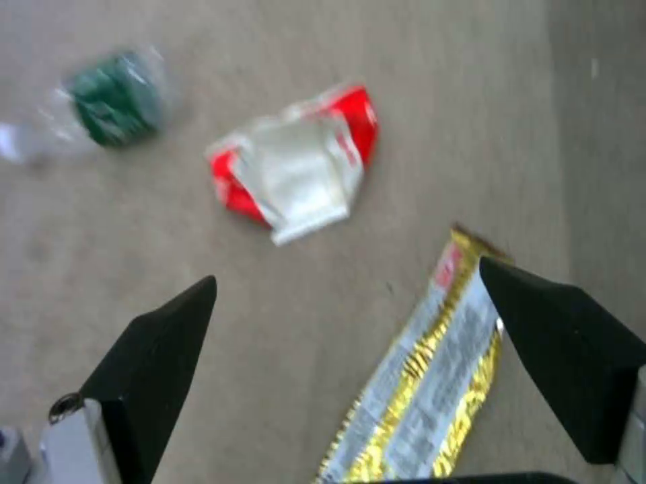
What depth does the camera see the spot at x=300, y=139 at? No need to be exact.
=> Approximately 272 mm.
Quick sanity check: the foil wrapper near x=431, y=376 more than 600 mm out from the camera?
=> no
Is the spot at x=266, y=357 more than 600 mm from where the picture was taken?
=> no
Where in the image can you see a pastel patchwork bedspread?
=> I can't find the pastel patchwork bedspread in this picture.
